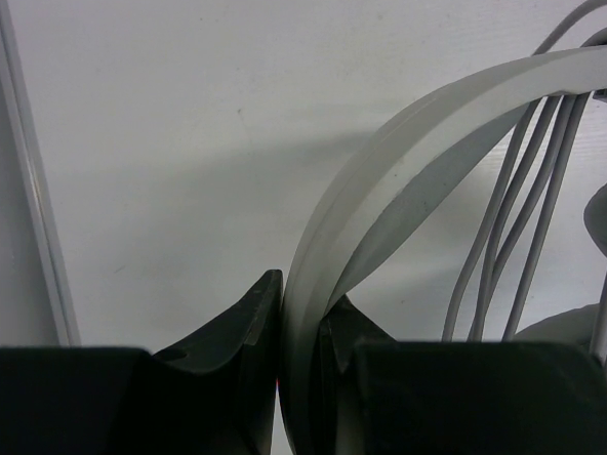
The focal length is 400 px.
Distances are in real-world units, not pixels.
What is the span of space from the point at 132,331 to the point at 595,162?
40.6 centimetres

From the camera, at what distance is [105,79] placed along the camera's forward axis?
0.332 m

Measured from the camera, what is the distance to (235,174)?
1.083ft

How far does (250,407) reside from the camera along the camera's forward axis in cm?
7.6

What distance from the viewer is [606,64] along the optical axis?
8.6cm

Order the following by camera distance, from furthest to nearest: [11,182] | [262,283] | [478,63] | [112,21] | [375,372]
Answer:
1. [11,182]
2. [112,21]
3. [478,63]
4. [262,283]
5. [375,372]

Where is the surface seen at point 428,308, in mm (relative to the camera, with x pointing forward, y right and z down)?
(326, 103, 67)

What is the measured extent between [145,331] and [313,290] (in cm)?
31.0

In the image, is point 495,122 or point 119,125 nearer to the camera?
point 495,122

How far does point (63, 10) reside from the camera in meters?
0.327

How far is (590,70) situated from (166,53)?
1.018 feet

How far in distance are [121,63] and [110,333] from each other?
9.21 inches

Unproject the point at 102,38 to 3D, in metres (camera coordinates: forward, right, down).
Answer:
(0.327, -0.162, -0.152)

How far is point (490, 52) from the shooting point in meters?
0.293

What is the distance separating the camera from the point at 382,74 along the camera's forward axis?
30.5cm

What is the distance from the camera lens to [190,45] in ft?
1.049

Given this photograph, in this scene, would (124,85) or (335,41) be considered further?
(124,85)

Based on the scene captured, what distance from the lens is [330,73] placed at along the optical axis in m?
0.310

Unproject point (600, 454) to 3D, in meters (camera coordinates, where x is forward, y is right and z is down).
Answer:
(0.028, 0.021, 0.016)

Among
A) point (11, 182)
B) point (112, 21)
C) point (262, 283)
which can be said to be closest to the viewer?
point (262, 283)

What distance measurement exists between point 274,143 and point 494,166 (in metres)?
0.173
